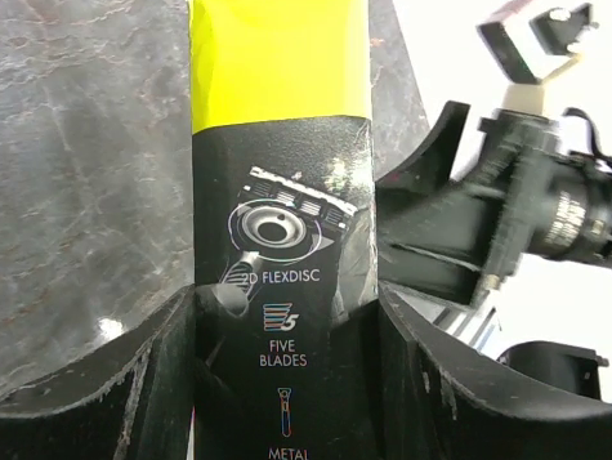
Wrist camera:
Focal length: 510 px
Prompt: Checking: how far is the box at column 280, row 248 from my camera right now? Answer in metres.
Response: 0.131 metres.

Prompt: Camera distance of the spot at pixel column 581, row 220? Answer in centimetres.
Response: 25.7 centimetres.

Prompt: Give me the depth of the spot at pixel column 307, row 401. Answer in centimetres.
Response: 12.6 centimetres.

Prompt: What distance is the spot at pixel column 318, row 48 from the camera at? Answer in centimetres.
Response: 13.6 centimetres.

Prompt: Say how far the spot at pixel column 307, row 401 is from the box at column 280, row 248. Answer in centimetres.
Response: 3.9 centimetres.

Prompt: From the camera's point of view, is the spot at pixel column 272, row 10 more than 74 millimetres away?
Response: Yes.

